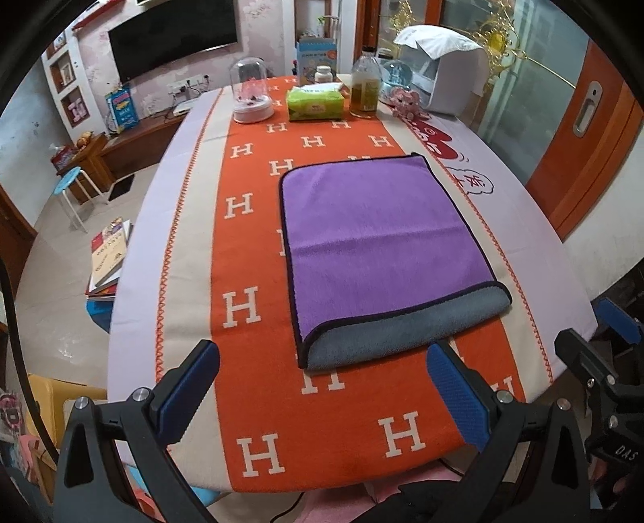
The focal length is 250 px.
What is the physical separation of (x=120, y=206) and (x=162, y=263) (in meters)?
1.877

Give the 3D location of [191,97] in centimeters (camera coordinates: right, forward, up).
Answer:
(-114.7, 157.7, 156.2)

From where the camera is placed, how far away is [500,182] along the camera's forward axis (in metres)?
0.445

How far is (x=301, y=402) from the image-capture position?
0.233m

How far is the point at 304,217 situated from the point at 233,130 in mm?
362

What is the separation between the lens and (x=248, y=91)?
468 mm

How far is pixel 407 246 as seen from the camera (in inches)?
12.96

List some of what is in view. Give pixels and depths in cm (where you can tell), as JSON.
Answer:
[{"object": "pink toy", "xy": [407, 101], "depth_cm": 52.1}, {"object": "white appliance", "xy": [447, 77], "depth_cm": 47.9}, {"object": "blue stool", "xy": [68, 181]}, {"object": "purple towel", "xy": [374, 229], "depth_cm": 34.3}, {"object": "glass dome", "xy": [252, 93]}, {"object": "green tissue pack", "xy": [316, 105], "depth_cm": 48.9}]

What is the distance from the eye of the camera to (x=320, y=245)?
32.7 centimetres

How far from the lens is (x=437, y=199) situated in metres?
0.382

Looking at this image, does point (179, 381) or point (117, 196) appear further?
point (117, 196)

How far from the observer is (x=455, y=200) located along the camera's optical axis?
39.1 centimetres

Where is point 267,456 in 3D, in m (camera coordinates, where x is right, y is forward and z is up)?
(-0.054, 0.200, -0.191)

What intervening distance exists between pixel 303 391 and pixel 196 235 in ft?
0.886

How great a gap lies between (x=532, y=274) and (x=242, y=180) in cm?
54.6

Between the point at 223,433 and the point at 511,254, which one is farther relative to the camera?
the point at 511,254

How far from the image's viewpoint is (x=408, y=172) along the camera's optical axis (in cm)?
41.5

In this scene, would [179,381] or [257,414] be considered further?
[257,414]
